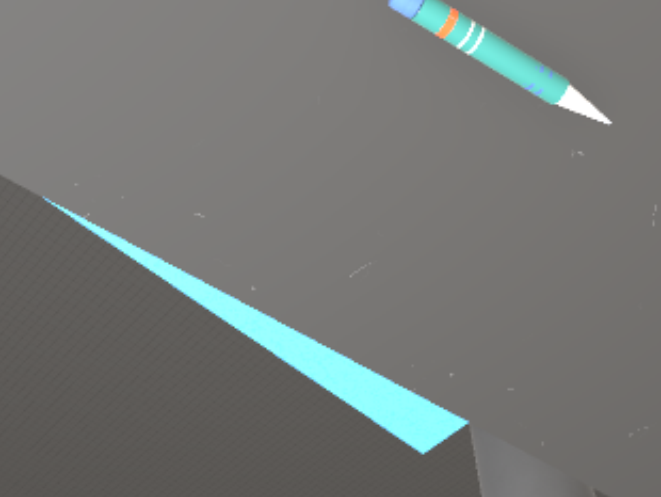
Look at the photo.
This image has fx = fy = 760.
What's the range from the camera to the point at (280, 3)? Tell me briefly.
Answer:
Approximately 0.318 m.
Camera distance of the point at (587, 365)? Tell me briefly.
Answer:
The point at (587, 365) sits about 0.425 m away.
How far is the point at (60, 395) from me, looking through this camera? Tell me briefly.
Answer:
Depth: 1.491 m.
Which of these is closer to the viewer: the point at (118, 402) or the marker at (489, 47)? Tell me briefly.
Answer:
Closer: the marker at (489, 47)
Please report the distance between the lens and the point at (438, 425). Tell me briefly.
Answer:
Close to 0.455 m.
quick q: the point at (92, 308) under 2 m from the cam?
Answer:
Yes.
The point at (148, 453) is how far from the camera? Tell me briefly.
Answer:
Close to 1.576 m.
